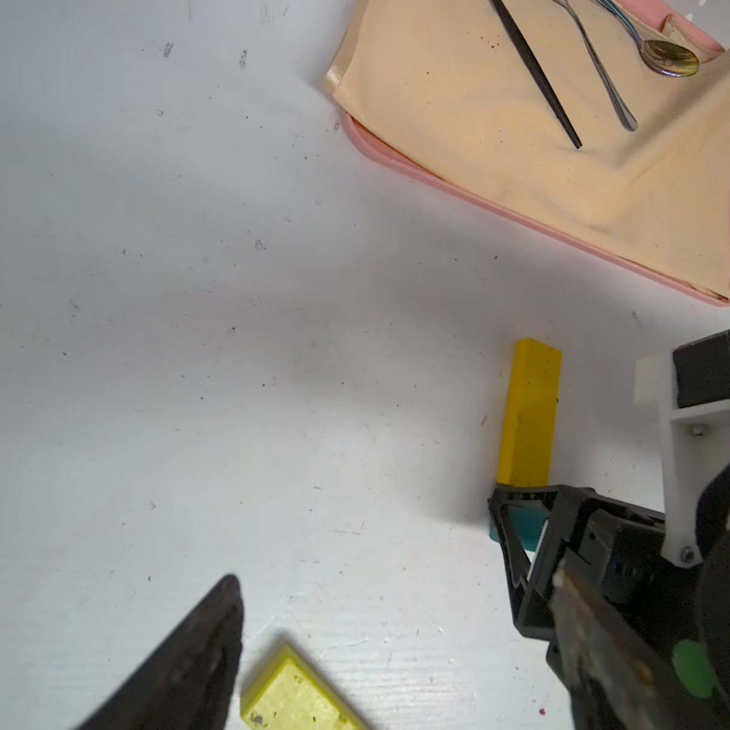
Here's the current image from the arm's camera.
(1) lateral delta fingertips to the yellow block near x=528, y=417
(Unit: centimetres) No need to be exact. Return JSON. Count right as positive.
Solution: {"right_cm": 8}
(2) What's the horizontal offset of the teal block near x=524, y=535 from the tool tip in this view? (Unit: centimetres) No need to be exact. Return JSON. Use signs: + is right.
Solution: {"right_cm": 7}
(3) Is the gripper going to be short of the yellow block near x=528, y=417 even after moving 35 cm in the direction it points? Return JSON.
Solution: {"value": false}
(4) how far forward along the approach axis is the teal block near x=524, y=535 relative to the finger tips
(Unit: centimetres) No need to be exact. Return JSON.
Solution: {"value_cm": 9}
